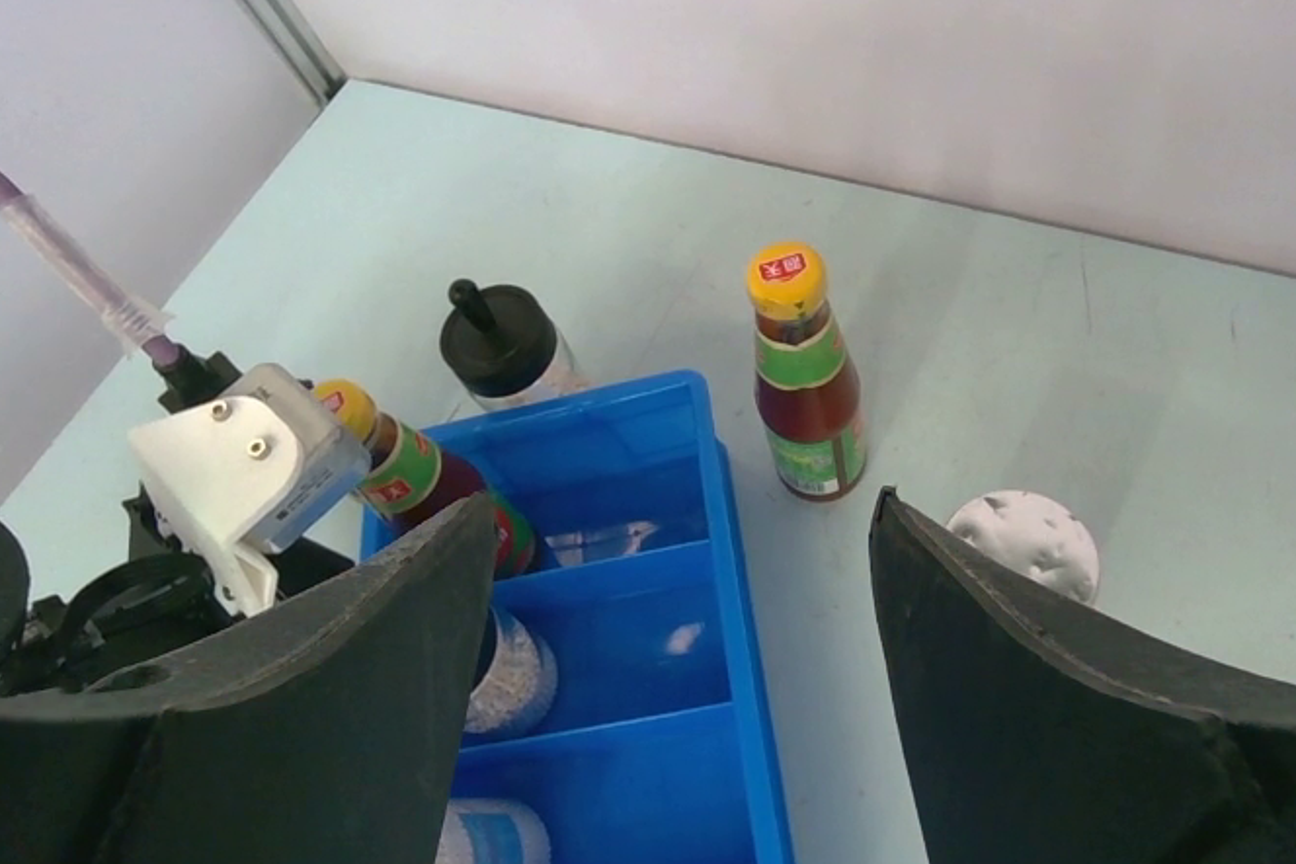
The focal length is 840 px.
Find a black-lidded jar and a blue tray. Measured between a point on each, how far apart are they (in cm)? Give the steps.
Black-lidded jar: pixel (506, 352), depth ≈ 46.0 cm
Blue tray: pixel (643, 771), depth ≈ 44.1 cm
Difference across the image ≈ 23.4 cm
Depth difference = 46.0 - 44.1 = 1.9 cm
Distance = √(difference across the image² + depth difference²) = √(23.4² + 1.9²) = 23.5 cm
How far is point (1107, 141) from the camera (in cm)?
48.7
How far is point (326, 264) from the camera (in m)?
0.684
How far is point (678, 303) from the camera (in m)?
0.587
